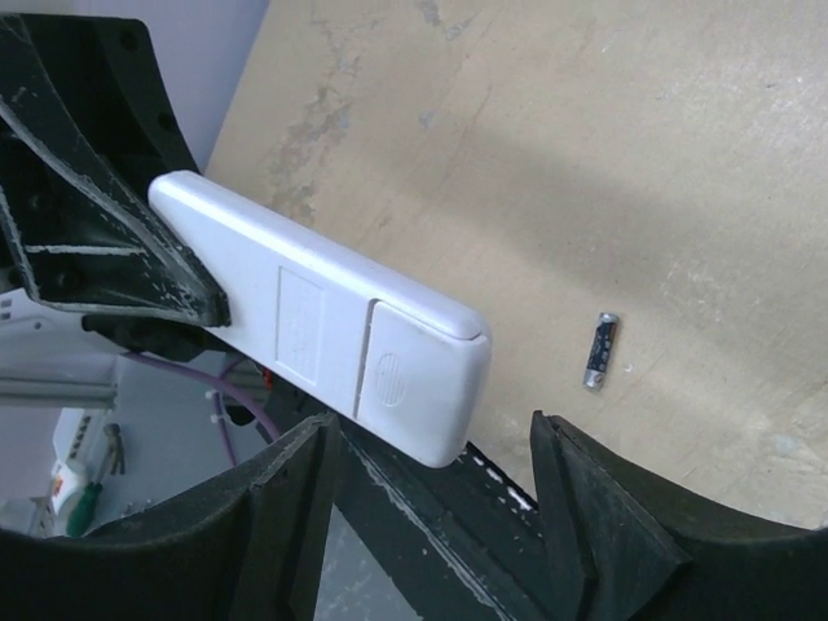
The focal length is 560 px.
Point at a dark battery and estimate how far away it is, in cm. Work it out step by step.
Position in the image: (608, 320)
Edge pixels: (591, 388), (610, 313)
Apparent span = sqrt((610 - 591)^2 + (388 - 313)^2) = 77 px
True span ≈ 4.3 cm
Distance from the camera = focal length * true span / apparent span = 560 * 4.3 / 77 = 31.3 cm
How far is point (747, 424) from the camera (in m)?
0.265
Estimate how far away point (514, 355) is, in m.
0.355
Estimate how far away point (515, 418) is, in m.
0.348
